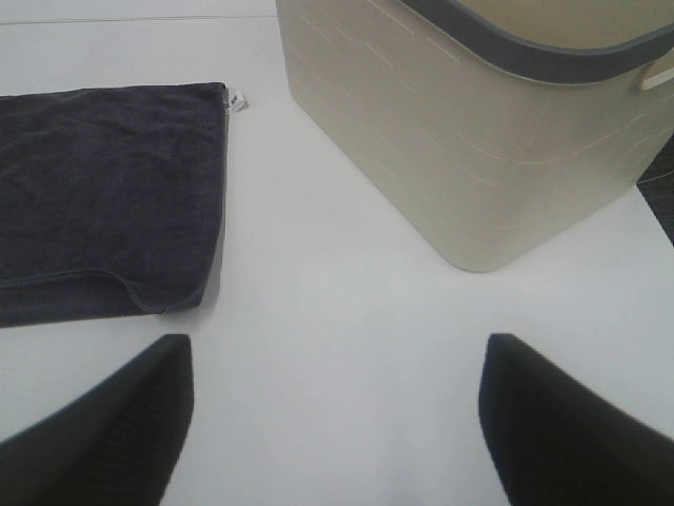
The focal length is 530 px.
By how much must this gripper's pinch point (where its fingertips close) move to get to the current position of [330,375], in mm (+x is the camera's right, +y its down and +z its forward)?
(-5, 67, 249)

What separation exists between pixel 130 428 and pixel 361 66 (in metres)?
0.364

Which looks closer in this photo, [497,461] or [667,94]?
[497,461]

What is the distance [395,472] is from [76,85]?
1.748ft

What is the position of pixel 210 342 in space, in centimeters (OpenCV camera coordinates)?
(-9.3, 7.8, 38.5)

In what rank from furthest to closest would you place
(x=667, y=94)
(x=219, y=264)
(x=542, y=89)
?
(x=219, y=264), (x=667, y=94), (x=542, y=89)

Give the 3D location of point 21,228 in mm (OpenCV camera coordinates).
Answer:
(-269, -6, 453)

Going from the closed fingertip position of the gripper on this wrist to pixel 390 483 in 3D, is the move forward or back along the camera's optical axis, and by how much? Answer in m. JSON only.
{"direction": "forward", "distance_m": 0.205}

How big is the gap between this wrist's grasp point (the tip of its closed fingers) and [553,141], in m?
0.239

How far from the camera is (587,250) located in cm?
44.3

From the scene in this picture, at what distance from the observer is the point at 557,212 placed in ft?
1.321

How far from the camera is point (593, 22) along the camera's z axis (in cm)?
42.4

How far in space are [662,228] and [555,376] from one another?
0.441m

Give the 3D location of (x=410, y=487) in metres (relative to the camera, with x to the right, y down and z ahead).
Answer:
(0.045, 0.154, 0.324)

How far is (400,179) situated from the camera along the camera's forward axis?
1.428 ft

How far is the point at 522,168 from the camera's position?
0.319 meters

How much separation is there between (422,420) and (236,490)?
0.411ft

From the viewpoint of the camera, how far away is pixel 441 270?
0.428 meters

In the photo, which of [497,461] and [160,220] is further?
[160,220]

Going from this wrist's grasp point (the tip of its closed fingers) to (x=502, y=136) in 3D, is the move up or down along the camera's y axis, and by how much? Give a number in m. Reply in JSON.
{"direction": "up", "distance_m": 0.088}

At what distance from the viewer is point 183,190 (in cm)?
48.6

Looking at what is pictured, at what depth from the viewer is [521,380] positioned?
99 millimetres

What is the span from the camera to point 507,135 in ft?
0.988

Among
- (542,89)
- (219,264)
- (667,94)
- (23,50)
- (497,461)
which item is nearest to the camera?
(497,461)

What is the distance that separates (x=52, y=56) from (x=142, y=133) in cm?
21.0

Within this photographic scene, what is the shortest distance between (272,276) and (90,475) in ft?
1.153

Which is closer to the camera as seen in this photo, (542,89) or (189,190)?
(542,89)
